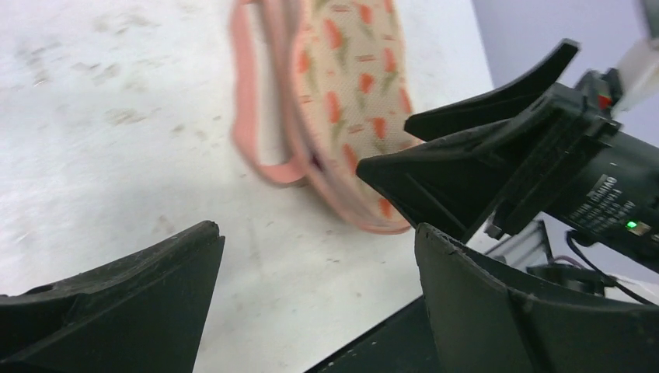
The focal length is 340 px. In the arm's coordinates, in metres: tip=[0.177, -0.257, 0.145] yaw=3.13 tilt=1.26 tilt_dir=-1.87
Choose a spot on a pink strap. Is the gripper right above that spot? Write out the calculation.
Pink strap: pixel (282, 174)
Where the gripper would land: (202, 248)
Error right in the image ≈ 0.059 m
Error up in the image ≈ 0.068 m
Image right, in the arm's axes = (cos(yaw), sin(yaw)) = (cos(3.13), sin(3.13)) = (-1.000, 0.012)
Image up, in the arm's axes = (-sin(yaw), cos(yaw)) = (-0.012, -1.000)
Move = error right * image right + error up * image up = 0.059 * (-1.000, 0.012) + 0.068 * (-0.012, -1.000) = (-0.060, -0.067) m
Target = tip + move = (0.177, -0.257) + (-0.060, -0.067) = (0.117, -0.324) m
Distance to move = sqrt((-0.060)^2 + (-0.067)^2) = 0.090 m
Lined up (within 0.02 m)? 0.090 >= 0.02, so no
